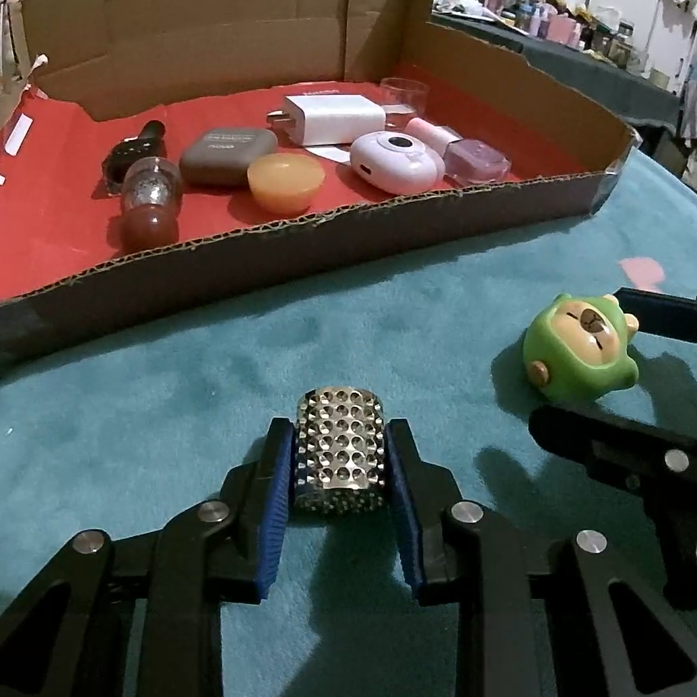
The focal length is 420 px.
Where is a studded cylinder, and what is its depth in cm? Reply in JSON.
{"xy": [341, 424], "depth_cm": 10.7}
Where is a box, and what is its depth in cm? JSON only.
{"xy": [132, 38], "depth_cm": 24.6}
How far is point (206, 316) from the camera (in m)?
0.15
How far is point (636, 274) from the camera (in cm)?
20.4
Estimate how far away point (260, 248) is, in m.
0.14
